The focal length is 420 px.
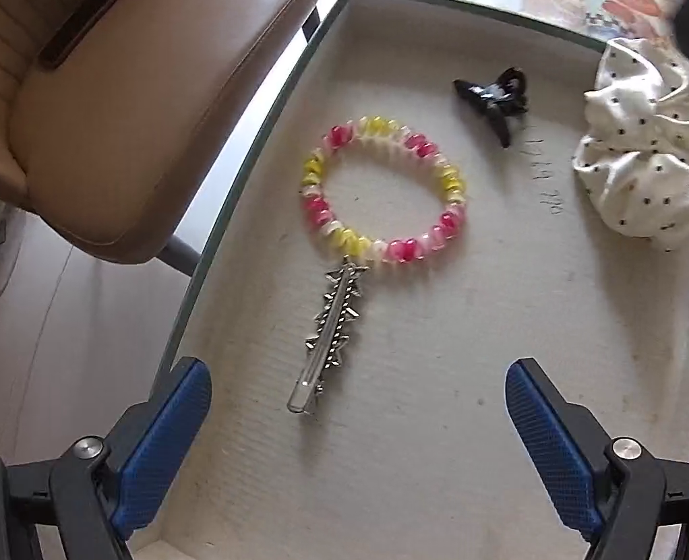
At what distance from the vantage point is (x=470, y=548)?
0.448ft

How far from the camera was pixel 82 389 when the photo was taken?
0.784 metres

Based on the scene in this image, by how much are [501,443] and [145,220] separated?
0.346 m

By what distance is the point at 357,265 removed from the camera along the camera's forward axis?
16.8 centimetres

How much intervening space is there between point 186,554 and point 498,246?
0.196 m

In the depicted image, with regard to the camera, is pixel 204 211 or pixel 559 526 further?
pixel 204 211

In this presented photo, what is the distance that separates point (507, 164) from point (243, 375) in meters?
0.147

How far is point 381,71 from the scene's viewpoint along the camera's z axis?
19.2cm

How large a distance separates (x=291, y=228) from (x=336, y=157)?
1.54 inches

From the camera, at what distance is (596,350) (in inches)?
5.84

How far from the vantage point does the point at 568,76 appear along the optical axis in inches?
6.79

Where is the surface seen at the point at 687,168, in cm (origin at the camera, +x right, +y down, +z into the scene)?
(13.6, -4.1, 11.8)

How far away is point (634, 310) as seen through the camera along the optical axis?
14.9cm

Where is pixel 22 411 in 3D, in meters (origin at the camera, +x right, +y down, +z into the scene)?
(-0.823, 0.354, 0.791)

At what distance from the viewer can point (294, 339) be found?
0.167 metres

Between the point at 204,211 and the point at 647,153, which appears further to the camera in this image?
the point at 204,211

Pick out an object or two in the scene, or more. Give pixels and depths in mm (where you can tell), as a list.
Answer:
- white dotted scrunchie [646, 153]: 129 mm
- tan chair [69, 58]: 428 mm
- silver spiked hair clip [327, 334]: 159 mm
- pink-and-yellow bead bracelet [384, 193]
- shallow white tray [419, 496]: 145 mm

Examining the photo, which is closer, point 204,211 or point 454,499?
point 454,499
